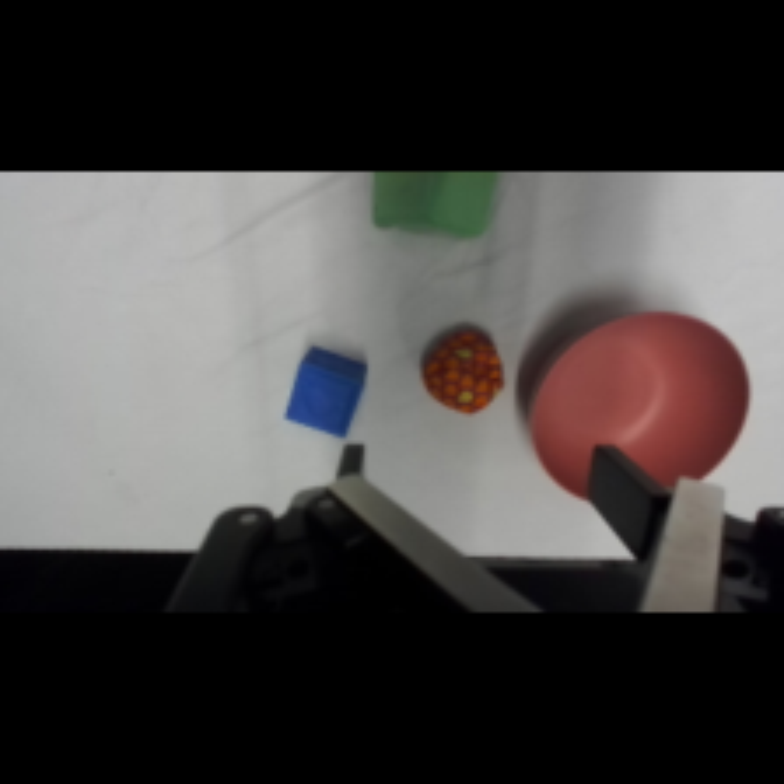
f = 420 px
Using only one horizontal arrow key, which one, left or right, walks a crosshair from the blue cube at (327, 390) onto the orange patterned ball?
right
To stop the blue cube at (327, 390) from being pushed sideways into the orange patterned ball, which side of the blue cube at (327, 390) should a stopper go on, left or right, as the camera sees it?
right
